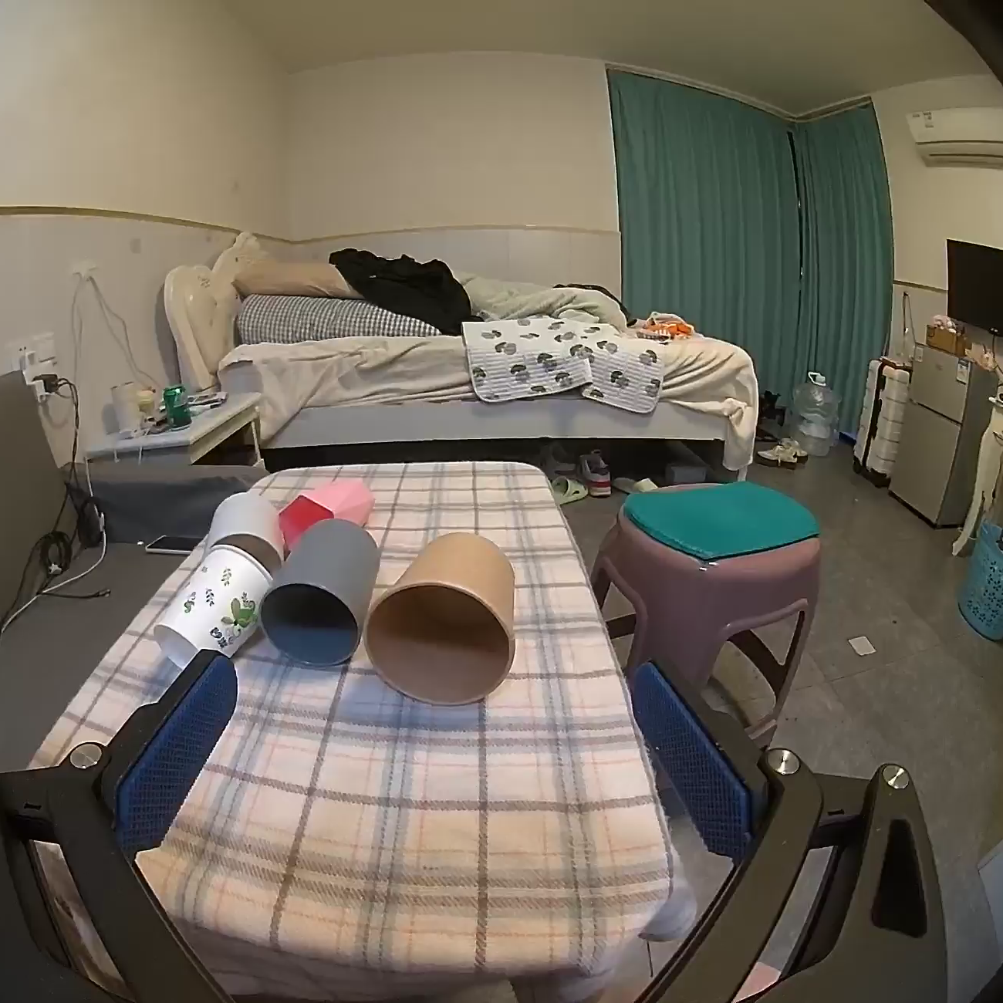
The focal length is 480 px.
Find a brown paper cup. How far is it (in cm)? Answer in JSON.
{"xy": [438, 635], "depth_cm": 32.4}
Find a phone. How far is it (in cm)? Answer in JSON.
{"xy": [168, 545], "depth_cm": 86.8}
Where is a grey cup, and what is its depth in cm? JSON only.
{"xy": [314, 607], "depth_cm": 34.9}
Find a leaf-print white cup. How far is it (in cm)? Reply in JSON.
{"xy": [215, 607], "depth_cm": 29.0}
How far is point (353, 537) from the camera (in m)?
0.35
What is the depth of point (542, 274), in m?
2.63
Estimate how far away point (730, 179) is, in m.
2.17
